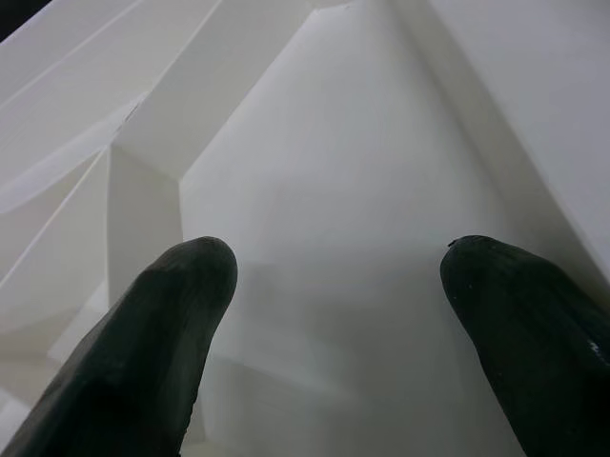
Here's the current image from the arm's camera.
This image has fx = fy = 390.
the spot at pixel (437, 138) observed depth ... 12.5cm.
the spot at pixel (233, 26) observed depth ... 16.9cm.
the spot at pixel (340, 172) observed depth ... 13.8cm.
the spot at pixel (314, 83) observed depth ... 16.6cm.
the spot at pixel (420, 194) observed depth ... 12.0cm.
